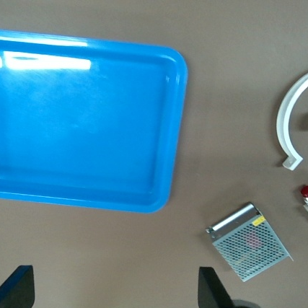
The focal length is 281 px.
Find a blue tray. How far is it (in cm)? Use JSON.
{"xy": [73, 119], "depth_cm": 46.0}
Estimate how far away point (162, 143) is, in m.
0.46
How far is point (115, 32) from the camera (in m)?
0.42
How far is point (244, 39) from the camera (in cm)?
41.8
